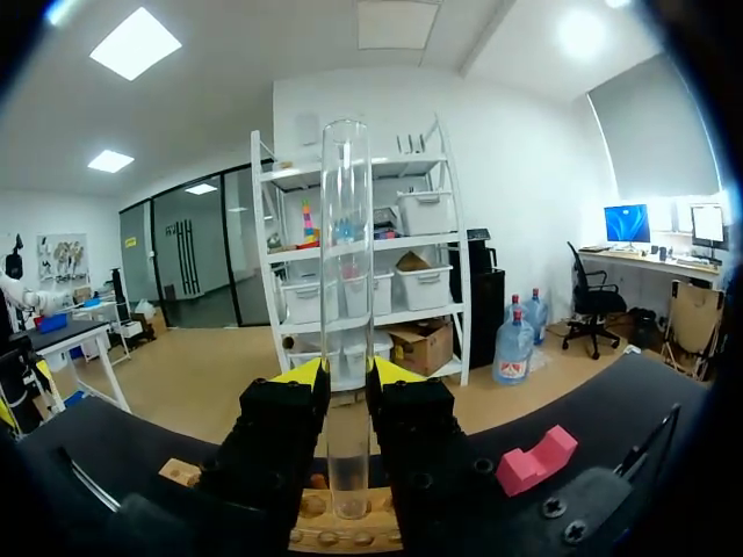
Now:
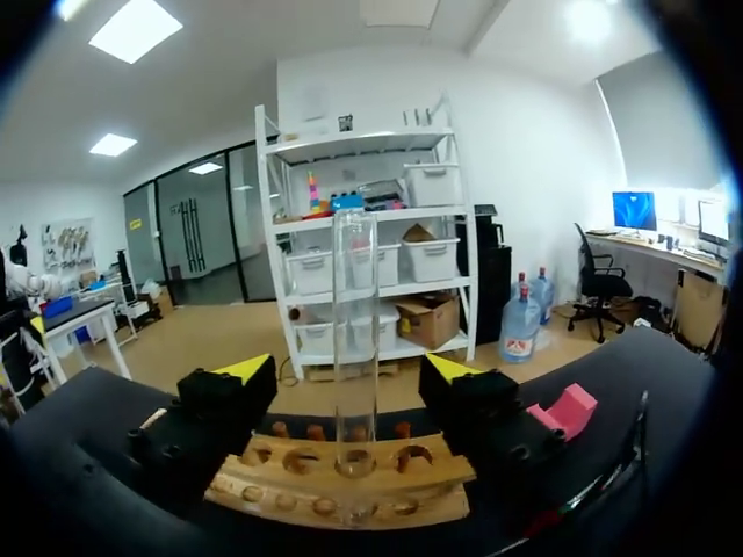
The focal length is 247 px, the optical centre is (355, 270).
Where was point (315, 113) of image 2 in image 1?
[310, 138]
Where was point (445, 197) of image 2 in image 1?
[438, 225]
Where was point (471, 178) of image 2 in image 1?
[465, 202]
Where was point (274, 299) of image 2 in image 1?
[268, 324]
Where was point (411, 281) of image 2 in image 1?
[405, 309]
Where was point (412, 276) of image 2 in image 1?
[406, 305]
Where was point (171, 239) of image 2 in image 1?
[165, 259]
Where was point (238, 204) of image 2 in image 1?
[233, 226]
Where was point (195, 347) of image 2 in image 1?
[189, 370]
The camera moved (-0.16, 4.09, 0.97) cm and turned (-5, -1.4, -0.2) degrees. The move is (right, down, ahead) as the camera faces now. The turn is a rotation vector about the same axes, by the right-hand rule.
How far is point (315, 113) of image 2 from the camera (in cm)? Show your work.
In image 1: (310, 138)
Lens distortion: too large to triangulate
Depth by eye ≈ 157.0 cm
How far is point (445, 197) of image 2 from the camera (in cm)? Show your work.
In image 1: (438, 225)
Lens distortion: small
With the camera's turn undone = (438, 225) rotated by (5, 1.4, 0.2) degrees = (447, 202)
Disparity in y = 202 - 197 = 5 px, too small to triangulate
Depth by eye ≈ 122.0 cm
